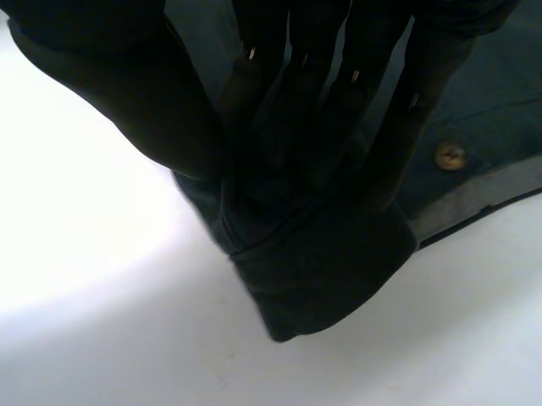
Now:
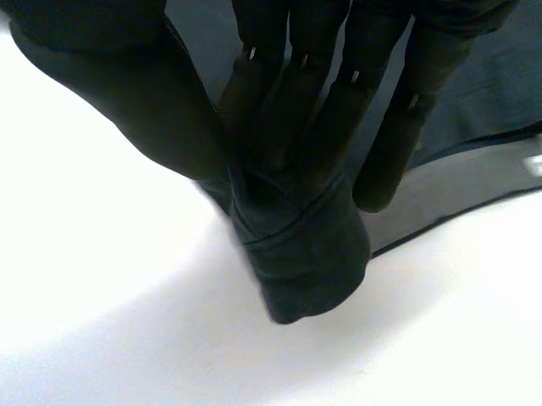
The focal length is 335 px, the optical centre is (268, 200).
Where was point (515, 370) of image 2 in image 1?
out of view
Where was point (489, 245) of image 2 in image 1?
out of view
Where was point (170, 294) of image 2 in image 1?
[179, 300]
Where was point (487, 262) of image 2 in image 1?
out of view
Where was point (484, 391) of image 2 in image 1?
out of view
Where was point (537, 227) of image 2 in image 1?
out of view
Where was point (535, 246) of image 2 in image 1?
out of view
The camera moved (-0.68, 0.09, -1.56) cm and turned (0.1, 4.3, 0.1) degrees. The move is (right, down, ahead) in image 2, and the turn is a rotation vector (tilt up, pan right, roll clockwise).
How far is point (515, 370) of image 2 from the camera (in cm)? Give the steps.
Same point in image 1: out of view, so can't triangulate
Estimated depth: about 21.2 cm
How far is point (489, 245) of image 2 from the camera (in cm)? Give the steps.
Same point in image 1: out of view, so can't triangulate
Estimated depth: about 23.4 cm
